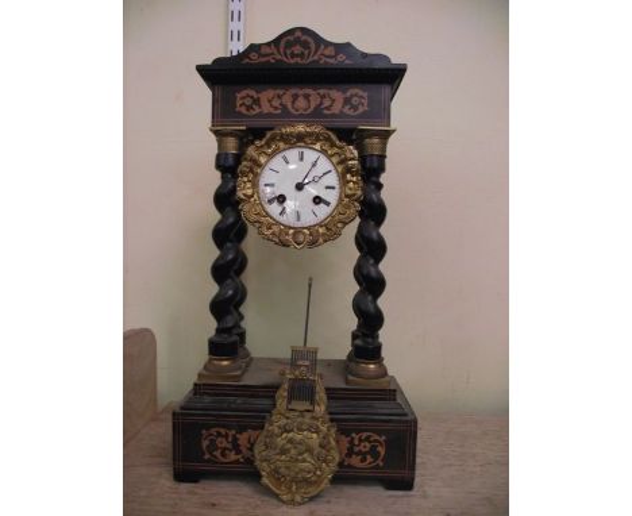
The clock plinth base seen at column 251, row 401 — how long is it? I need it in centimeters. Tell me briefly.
About 25.5 cm, I think.
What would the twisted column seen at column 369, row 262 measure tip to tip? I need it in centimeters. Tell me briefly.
28.0 cm or so.
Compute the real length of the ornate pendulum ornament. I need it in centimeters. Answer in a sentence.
I'd guess 22.3 cm.
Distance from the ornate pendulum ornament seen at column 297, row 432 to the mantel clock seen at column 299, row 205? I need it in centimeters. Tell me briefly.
Around 23.7 cm, point to point.
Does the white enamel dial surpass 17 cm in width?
no
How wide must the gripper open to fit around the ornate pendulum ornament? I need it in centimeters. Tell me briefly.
Best guess: 7.3 cm.
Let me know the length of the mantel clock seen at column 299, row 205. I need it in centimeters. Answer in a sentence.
It comes to about 49.1 cm.
